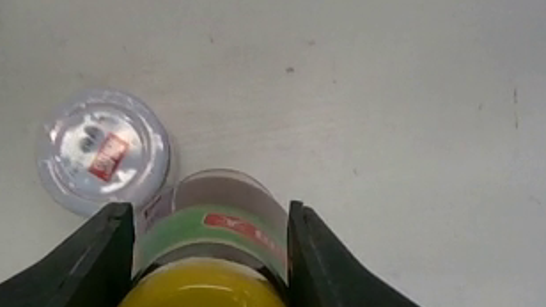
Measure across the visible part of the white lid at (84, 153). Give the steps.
Real size ≈ 6.1 cm
Edges: (38, 163), (167, 136)
Size in pixels = √((167 - 38)² + (163 - 136)²) = 132 px
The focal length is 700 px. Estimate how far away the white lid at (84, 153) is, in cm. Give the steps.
Depth = focal length × real size / size in pixels = 700 × 6.1 / 132 = 32.3 cm
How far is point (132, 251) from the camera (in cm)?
13.6
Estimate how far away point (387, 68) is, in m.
0.432
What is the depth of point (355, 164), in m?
0.425
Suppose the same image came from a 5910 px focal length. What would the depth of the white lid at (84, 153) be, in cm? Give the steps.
Depth = focal length × real size / size in pixels = 5910 × 6.1 / 132 = 273.1 cm
